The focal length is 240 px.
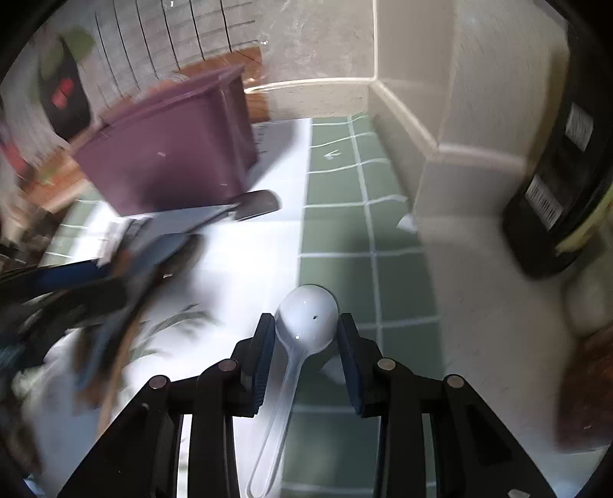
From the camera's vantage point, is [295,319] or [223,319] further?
[223,319]

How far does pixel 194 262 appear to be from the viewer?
6.53 inches

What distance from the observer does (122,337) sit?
133mm

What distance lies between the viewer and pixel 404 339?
0.381 feet

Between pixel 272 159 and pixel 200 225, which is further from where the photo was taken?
pixel 272 159

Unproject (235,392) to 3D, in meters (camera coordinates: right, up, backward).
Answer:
(-0.024, -0.044, -0.068)

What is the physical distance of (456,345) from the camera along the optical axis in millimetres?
114

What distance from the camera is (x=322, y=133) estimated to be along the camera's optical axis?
247 mm

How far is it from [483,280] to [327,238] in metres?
0.120

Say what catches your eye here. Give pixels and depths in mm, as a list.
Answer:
- green grid mat (337, 230): 166 mm
- white plastic spoon (305, 326): 113 mm
- skirting ledge (441, 146): 131 mm

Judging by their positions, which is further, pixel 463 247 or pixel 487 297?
pixel 463 247

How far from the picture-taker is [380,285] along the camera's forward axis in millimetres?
137

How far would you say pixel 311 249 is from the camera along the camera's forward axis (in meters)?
0.161

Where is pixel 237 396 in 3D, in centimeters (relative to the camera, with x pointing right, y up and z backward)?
(-2.3, -4.5, -6.6)

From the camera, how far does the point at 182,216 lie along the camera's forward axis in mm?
196

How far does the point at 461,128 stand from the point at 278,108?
24.2 centimetres

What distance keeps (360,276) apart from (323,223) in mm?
51

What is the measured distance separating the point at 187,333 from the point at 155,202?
0.458 ft
